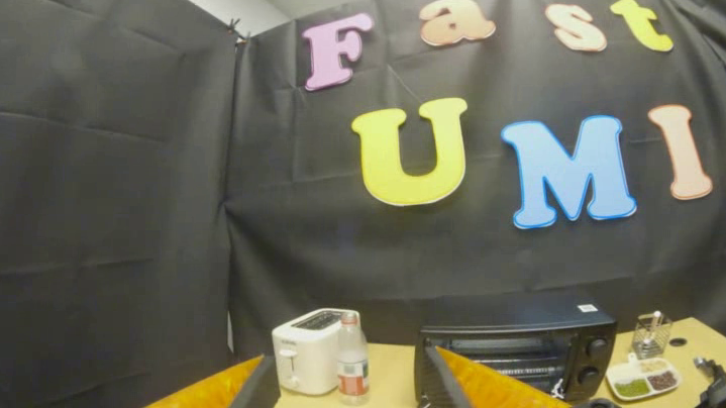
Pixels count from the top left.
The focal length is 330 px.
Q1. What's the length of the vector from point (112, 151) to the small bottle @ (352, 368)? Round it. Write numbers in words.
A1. Ninety-four centimetres

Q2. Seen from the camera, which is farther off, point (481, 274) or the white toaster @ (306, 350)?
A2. Point (481, 274)

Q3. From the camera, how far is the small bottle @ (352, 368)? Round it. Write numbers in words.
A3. Fifty-six centimetres

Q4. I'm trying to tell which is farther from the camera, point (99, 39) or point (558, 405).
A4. Point (99, 39)

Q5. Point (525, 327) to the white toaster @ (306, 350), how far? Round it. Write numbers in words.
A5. Forty-three centimetres

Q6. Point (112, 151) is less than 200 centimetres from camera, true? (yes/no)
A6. Yes

